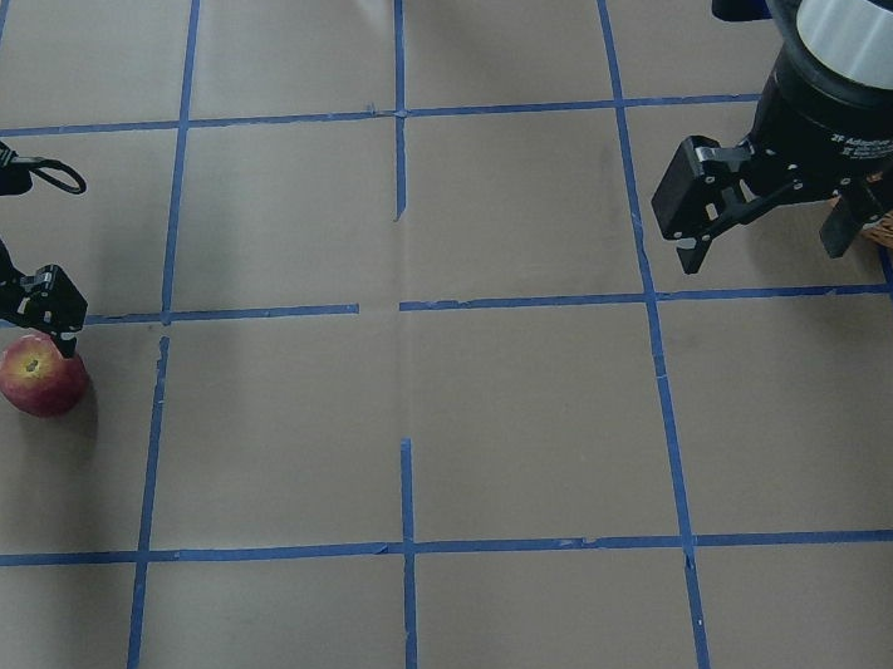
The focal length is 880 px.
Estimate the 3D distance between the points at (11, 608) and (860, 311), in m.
0.84
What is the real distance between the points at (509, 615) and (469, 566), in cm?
5.3
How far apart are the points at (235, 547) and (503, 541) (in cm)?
24.1
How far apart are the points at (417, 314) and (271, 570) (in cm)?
28.2
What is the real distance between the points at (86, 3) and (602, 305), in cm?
73.0
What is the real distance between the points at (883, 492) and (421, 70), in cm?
63.5
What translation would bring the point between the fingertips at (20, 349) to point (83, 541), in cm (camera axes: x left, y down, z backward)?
-4.9, 17.7, -2.1
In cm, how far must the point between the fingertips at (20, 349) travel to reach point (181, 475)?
18.5
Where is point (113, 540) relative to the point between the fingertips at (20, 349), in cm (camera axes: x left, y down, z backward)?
-7.7, 17.5, -2.1
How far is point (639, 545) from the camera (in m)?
0.77
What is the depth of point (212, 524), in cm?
80.3
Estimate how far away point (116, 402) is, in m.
0.86
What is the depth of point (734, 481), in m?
0.80
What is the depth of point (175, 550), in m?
0.80
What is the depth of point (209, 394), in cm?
86.0
